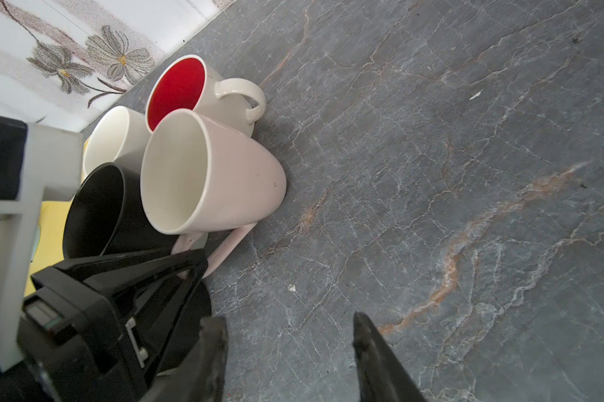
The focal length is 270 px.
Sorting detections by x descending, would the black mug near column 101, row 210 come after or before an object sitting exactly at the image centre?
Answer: after
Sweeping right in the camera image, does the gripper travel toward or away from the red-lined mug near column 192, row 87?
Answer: away from
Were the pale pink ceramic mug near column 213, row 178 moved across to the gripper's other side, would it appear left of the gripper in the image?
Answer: no
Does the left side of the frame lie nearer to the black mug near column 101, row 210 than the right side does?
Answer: yes
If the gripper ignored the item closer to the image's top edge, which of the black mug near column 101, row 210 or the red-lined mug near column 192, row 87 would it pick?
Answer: the black mug
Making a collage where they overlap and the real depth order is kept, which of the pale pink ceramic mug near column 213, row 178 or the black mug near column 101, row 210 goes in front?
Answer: the pale pink ceramic mug
